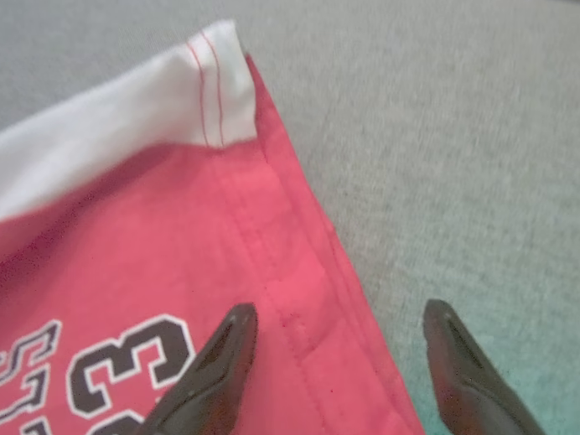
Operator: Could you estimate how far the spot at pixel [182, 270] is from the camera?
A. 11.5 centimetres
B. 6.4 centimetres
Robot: A.
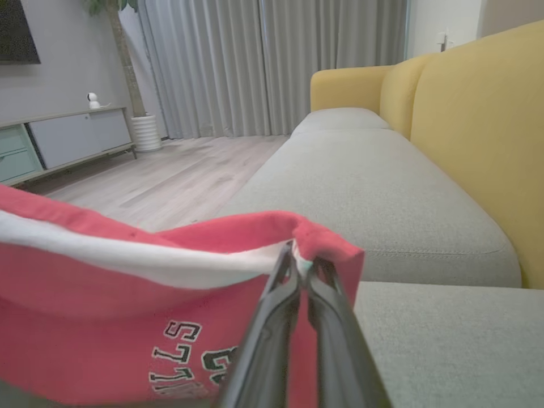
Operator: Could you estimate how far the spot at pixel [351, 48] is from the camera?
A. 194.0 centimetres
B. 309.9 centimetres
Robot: B.
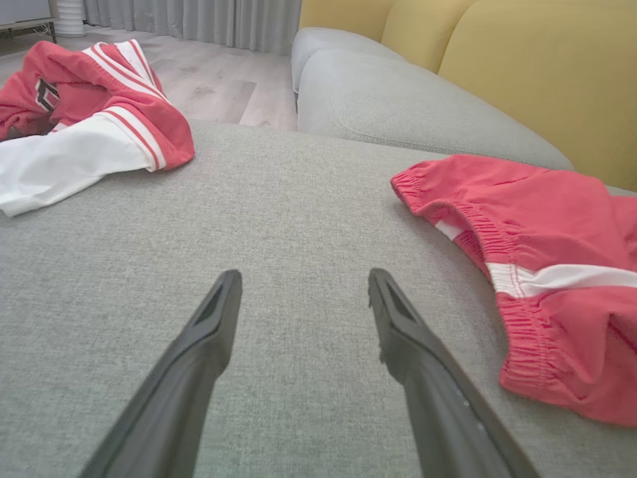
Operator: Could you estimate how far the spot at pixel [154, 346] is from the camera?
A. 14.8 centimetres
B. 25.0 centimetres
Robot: A.
